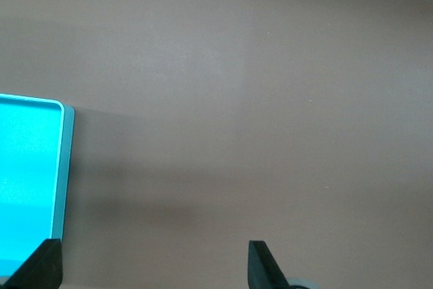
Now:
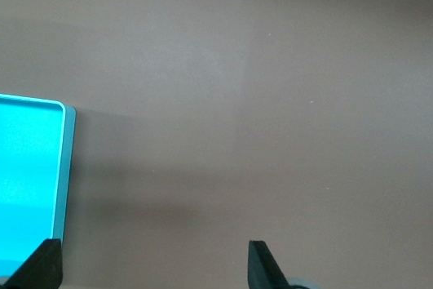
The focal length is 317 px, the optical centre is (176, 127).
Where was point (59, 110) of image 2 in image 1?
[58, 110]
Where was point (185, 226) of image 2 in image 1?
[185, 226]
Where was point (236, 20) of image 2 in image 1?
[236, 18]
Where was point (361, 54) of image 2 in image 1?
[361, 53]
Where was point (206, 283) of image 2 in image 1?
[206, 283]
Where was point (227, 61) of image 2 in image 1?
[226, 60]
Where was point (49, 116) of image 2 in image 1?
[48, 115]
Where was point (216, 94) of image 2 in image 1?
[215, 93]
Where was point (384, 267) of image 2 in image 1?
[384, 266]
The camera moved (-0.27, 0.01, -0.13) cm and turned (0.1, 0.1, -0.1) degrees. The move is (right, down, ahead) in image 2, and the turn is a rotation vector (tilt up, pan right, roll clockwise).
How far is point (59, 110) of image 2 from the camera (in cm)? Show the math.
Same point in image 1: (58, 110)
Lens distortion: small
With the camera's turn undone = (58, 110) rotated by (-0.1, -0.1, 0.1) degrees = (57, 110)
Shift in x = 57 - 59 = -2 px, too small to triangulate
Estimated depth ≈ 56.8 cm
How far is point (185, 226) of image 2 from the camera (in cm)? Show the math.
Same point in image 1: (185, 226)
Lens distortion: small
With the camera's turn undone = (185, 226) rotated by (-0.1, -0.1, 0.1) degrees = (184, 227)
Shift in x = 184 - 185 = -1 px, too small to triangulate
Estimated depth ≈ 60.5 cm
